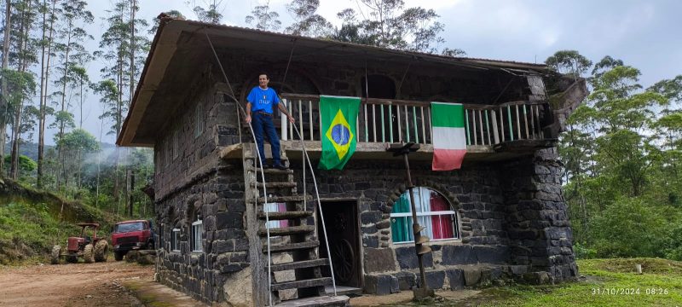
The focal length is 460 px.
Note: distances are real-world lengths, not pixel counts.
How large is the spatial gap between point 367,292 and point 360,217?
1.40 m

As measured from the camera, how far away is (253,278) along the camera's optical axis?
5.34m

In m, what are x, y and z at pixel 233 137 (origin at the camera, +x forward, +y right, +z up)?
(8.03, -1.90, 0.28)

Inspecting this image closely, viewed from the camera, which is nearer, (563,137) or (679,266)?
(679,266)

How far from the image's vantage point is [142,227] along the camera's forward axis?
70.8 ft

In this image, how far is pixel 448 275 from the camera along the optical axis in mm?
9039

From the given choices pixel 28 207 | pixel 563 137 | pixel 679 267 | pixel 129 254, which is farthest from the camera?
pixel 563 137

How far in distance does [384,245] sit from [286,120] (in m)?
3.19

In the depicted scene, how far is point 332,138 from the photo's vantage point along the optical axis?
308 inches

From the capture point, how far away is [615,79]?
2620 cm

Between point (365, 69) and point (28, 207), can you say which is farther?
point (28, 207)

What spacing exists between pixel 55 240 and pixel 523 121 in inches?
888

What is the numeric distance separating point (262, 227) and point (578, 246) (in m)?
15.4

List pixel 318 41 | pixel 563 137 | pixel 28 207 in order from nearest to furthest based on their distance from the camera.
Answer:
pixel 318 41 → pixel 28 207 → pixel 563 137

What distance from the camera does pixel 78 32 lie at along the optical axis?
36625 millimetres

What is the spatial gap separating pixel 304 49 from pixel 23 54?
109 feet

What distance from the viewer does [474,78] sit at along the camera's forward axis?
35.0 ft

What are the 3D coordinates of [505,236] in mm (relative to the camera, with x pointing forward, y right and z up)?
(10141, 3665, -1847)

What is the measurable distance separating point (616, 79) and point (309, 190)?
24.5 meters

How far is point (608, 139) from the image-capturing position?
21203 mm

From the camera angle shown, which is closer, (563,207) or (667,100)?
(563,207)

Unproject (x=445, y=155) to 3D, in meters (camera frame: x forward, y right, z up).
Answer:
(8.71, 1.99, -0.04)

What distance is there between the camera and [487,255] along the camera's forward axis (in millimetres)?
9820
